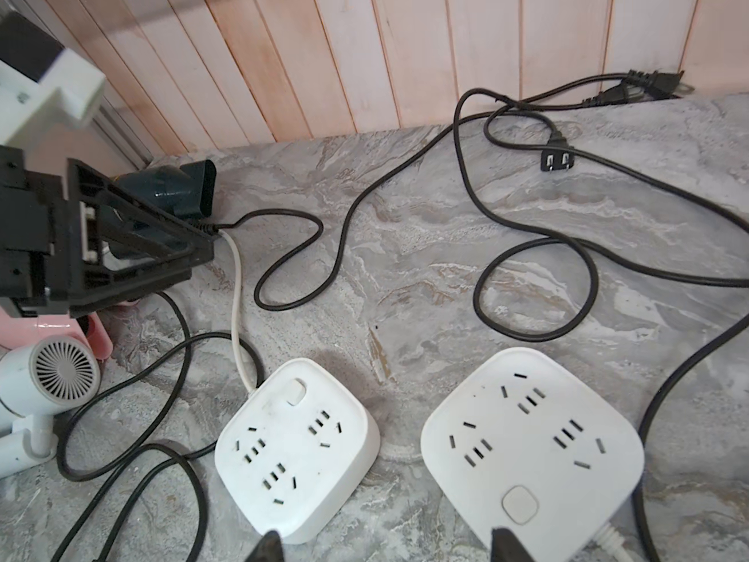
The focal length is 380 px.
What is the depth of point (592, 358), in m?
0.257
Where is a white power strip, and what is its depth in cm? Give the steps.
Location: (295, 451)
Endpoints: (242, 406), (346, 500)
Size in the image = √((346 - 242)² + (500 - 406)²) = 140 px
Real size ≈ 10.1 cm
Depth = focal length × real size / size in the image = 380 × 10.1 / 140 = 27.4 cm
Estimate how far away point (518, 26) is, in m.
0.383
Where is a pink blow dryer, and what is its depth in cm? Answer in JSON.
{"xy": [2, 331], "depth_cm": 39.8}
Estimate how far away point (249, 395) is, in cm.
30.2
